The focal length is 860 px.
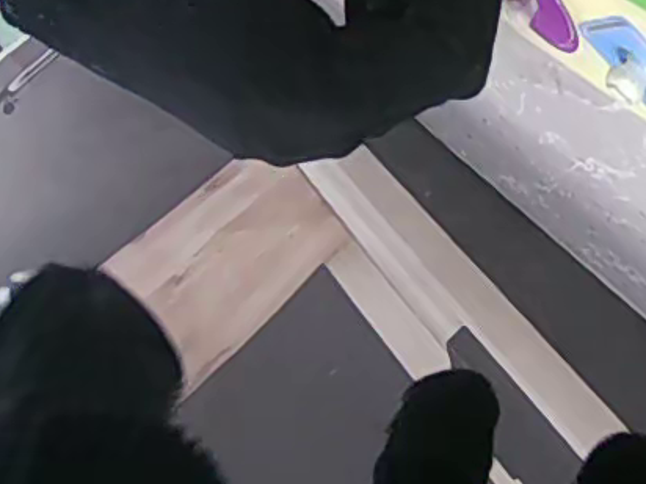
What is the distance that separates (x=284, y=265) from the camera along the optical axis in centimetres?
79.4

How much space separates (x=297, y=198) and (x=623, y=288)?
0.426 meters

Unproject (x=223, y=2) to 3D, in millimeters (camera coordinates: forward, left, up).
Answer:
(248, 26, 65)

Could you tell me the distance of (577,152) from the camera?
0.349 metres

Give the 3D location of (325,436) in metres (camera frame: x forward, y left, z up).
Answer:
(0.695, -0.004, -0.158)

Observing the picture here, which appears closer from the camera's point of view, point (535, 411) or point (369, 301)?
point (535, 411)

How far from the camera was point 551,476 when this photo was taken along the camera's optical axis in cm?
58.0

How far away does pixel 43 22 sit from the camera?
0.884 feet

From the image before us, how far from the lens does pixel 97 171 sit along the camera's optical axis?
101.0cm

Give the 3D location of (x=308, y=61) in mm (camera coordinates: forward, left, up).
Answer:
(254, 3, 51)

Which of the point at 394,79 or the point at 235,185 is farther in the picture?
the point at 235,185

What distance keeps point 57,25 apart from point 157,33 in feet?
0.111

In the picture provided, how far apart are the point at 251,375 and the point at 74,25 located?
52.8 centimetres

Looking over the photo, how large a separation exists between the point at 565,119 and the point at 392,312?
15.47 inches

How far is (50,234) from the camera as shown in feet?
3.262

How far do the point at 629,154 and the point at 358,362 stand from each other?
432 millimetres

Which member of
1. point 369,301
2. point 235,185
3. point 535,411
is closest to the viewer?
point 535,411

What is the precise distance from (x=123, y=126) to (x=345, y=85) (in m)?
0.808

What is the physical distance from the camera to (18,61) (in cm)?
119.4

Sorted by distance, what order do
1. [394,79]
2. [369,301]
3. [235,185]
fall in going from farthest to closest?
[235,185], [369,301], [394,79]

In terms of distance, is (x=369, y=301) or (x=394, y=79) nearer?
(x=394, y=79)

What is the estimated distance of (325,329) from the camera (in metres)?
0.740

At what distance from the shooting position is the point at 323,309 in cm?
75.1
